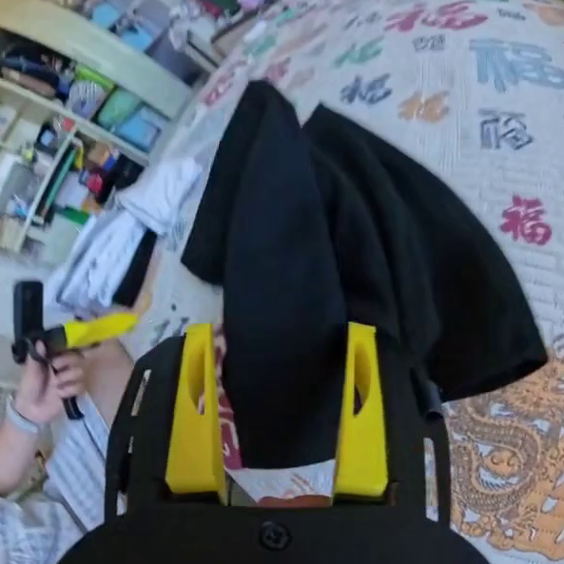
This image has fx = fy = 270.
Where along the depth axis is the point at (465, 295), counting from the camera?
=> Depth: 0.180 m.
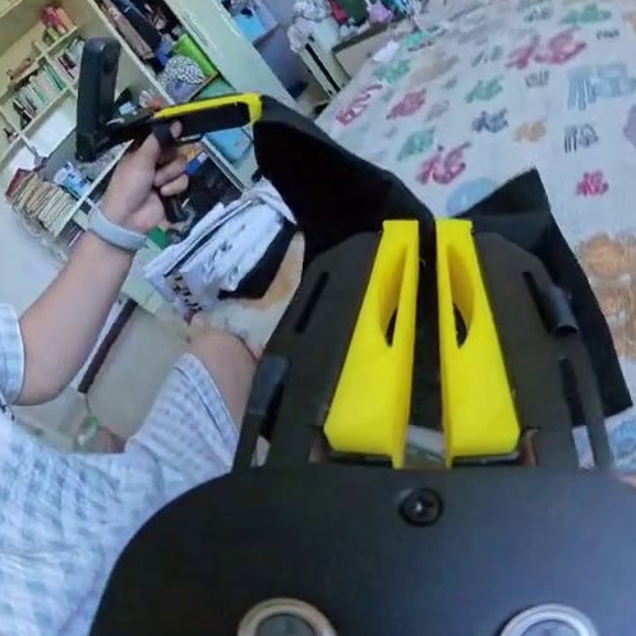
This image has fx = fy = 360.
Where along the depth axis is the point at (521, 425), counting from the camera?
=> Depth: 0.060 m.
